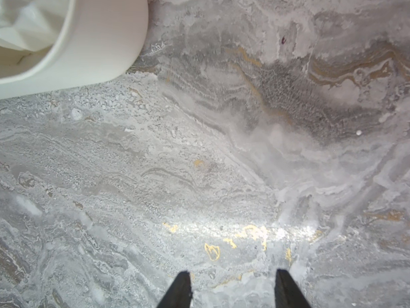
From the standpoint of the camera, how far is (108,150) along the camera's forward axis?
214 millimetres

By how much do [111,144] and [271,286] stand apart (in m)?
0.181

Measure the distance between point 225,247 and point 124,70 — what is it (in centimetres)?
15.6

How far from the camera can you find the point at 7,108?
242 mm

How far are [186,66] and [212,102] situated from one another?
33 mm

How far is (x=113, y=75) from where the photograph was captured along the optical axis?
0.576ft

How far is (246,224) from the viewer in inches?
7.27

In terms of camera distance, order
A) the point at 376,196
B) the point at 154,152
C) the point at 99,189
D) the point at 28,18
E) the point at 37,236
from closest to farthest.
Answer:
the point at 28,18 → the point at 376,196 → the point at 154,152 → the point at 99,189 → the point at 37,236

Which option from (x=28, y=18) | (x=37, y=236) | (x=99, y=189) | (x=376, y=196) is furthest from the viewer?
(x=37, y=236)

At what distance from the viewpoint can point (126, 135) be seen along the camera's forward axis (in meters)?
0.206

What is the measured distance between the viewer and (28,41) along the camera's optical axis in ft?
0.457

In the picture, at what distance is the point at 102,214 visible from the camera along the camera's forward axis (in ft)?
0.751

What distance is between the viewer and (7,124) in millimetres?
245

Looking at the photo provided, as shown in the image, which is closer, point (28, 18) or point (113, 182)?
point (28, 18)

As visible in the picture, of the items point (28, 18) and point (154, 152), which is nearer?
point (28, 18)

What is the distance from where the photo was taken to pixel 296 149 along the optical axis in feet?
0.531

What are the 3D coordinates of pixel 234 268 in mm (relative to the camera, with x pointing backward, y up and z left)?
(-195, -93, -26)

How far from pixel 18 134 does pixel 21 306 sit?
193 millimetres

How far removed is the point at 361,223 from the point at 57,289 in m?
0.312

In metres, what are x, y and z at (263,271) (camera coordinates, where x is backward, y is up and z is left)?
(-0.187, -0.093, -0.051)

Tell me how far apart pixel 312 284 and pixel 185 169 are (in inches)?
5.37

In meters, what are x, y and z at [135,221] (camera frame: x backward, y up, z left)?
(-0.219, -0.059, 0.063)

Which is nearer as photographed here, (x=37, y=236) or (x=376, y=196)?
(x=376, y=196)
